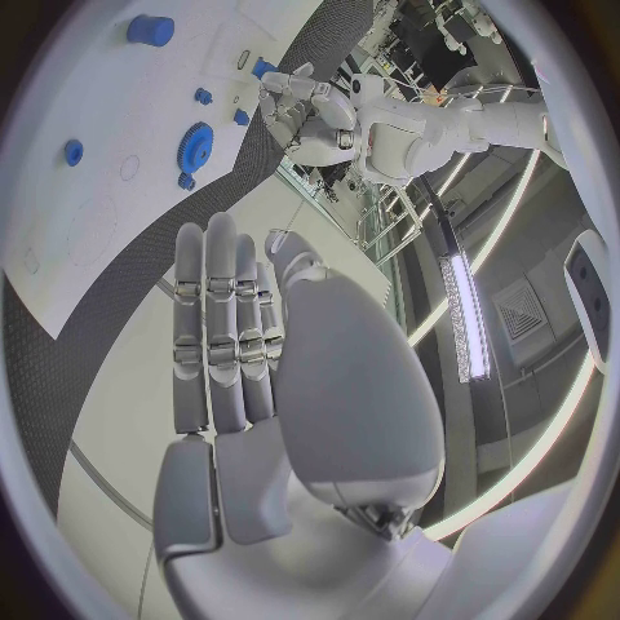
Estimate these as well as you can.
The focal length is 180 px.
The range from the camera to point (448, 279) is 0.514 meters.
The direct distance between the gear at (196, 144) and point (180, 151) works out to 0.024 meters.
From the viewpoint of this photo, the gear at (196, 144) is 0.168 meters away.
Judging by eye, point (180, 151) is 0.159 meters from the camera.
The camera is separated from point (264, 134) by 0.357 meters.
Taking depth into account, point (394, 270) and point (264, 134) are 2.844 meters apart.
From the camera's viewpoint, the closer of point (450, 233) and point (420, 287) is point (450, 233).
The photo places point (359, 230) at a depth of 2.651 meters.
